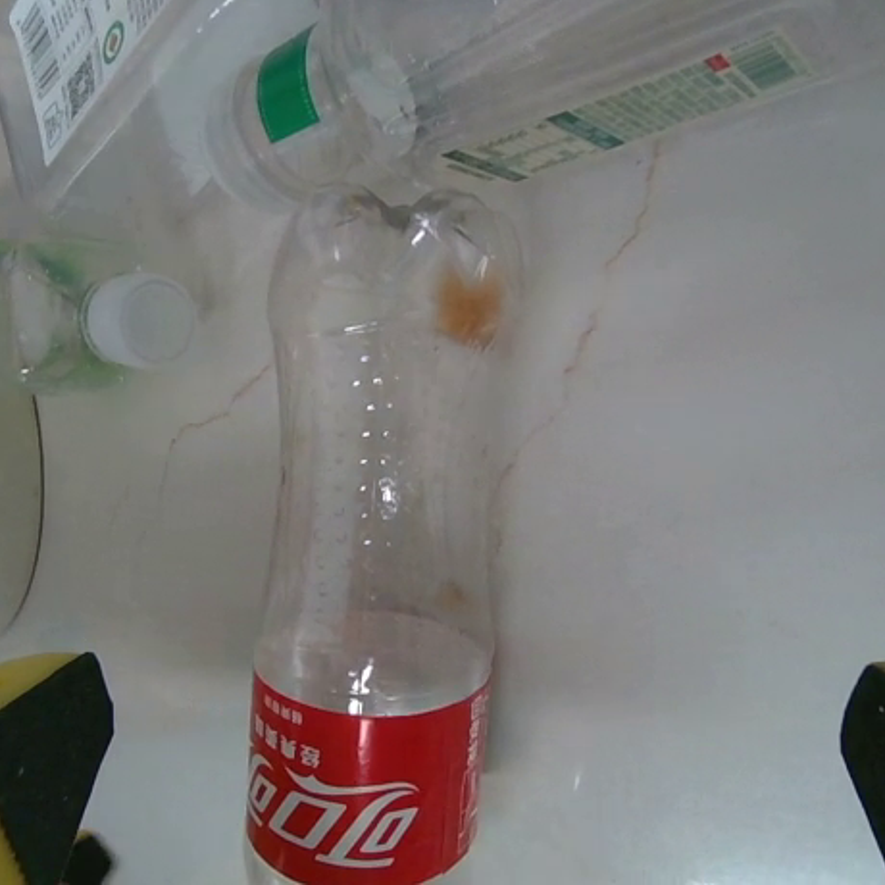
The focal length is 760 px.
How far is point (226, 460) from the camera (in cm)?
28.2
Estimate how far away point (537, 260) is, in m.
0.197
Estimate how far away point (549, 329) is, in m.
0.196
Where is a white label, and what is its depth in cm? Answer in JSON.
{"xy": [766, 66], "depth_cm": 13.5}
